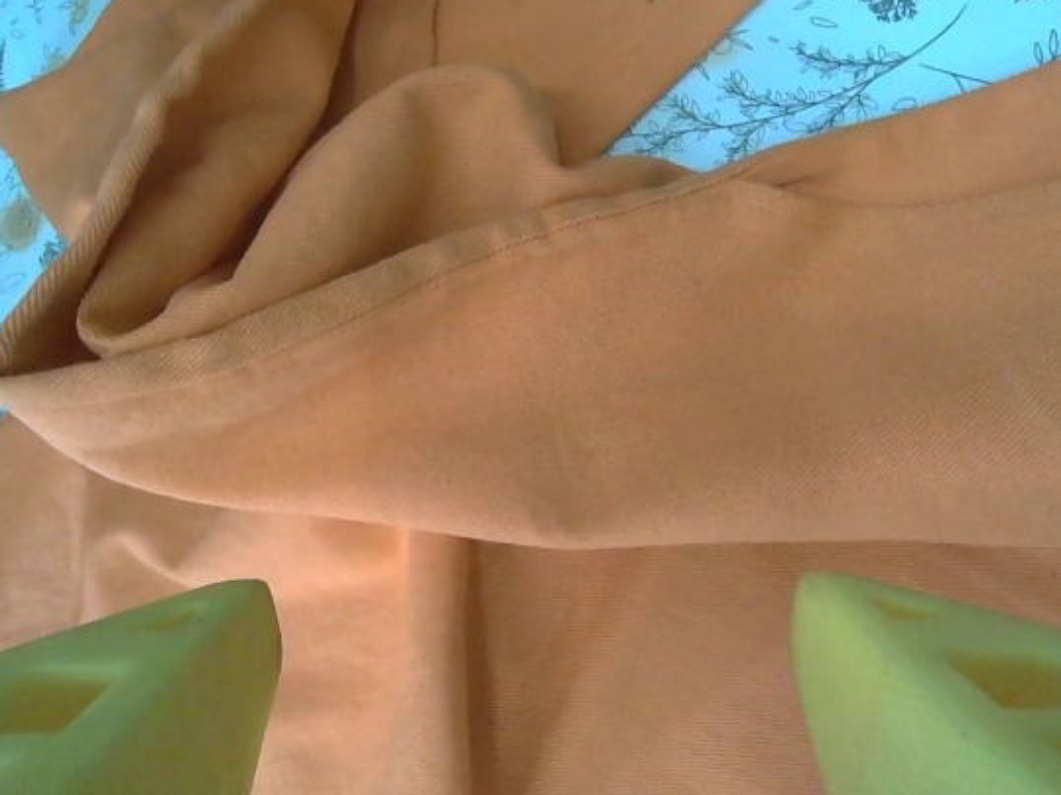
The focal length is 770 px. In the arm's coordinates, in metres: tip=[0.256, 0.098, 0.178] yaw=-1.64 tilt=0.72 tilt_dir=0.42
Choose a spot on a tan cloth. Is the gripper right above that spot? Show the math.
Tan cloth: pixel (530, 416)
Spot straight below the gripper: (707, 527)
Offset right in the image ≈ -0.046 m
Offset up in the image ≈ 0.031 m
Image right, in the arm's axes = (cos(yaw), sin(yaw)) = (cos(-1.64), sin(-1.64)) = (-0.069, -0.998)
Image up, in the arm's axes = (-sin(yaw), cos(yaw)) = (0.998, -0.069)
Move = offset right · image right + offset up · image up = -0.046 · (-0.069, -0.998) + 0.031 · (0.998, -0.069) = (0.034, 0.044) m
Goal = tip + move = (0.256, 0.098) + (0.034, 0.044) = (0.290, 0.142) m
Distance to move = √(0.034² + 0.044²) = 0.056 m
Lined up (within 0.02 m)? 0.056 ≥ 0.02, so no
